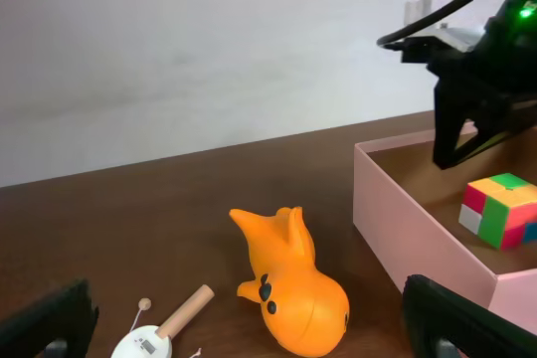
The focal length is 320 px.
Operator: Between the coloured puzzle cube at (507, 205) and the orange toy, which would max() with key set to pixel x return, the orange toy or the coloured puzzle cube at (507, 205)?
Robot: The coloured puzzle cube.
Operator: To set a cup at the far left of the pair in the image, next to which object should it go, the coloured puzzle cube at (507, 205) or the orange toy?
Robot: The orange toy.
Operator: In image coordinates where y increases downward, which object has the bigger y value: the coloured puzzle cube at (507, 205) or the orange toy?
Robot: The orange toy.
